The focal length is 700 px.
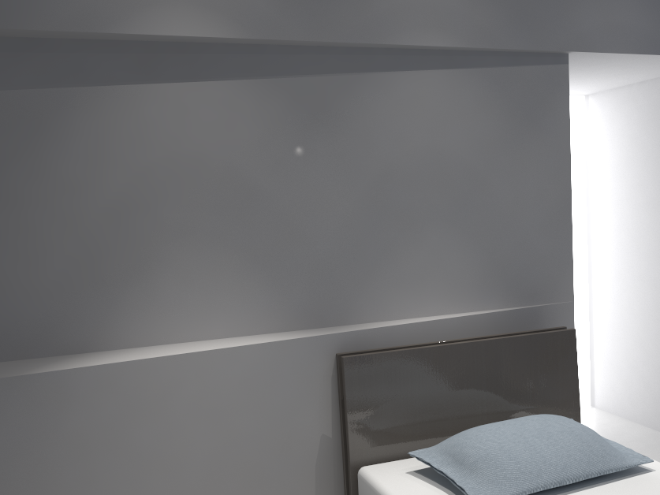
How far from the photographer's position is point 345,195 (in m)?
2.78

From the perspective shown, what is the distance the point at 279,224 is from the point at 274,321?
14.8 inches

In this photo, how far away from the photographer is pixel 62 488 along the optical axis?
88.2 inches

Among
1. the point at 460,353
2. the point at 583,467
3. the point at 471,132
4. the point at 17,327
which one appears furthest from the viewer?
the point at 471,132

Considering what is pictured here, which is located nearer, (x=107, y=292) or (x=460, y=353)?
(x=107, y=292)

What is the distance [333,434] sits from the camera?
2652mm

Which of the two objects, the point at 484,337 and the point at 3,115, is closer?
the point at 3,115

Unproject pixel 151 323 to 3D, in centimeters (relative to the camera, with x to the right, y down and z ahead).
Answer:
(-65, 28, 256)

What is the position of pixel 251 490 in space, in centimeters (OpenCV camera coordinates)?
(-28, 88, 252)

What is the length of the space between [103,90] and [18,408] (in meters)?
1.11

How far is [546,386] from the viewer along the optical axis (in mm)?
2843

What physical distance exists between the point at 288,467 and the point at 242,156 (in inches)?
46.2

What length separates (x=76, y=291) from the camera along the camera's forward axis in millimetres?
2471

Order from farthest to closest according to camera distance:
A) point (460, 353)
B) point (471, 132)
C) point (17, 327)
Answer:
point (471, 132)
point (460, 353)
point (17, 327)

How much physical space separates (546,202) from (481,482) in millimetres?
1380

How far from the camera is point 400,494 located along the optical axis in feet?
7.48

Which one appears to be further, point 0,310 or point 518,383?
point 518,383

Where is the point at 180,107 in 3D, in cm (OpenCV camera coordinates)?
(-54, -51, 256)

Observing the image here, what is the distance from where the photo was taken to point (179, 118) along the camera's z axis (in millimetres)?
2562

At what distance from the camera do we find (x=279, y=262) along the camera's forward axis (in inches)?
106

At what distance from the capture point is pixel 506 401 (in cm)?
278

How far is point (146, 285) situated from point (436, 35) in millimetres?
1501

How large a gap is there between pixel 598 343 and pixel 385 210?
2.31m
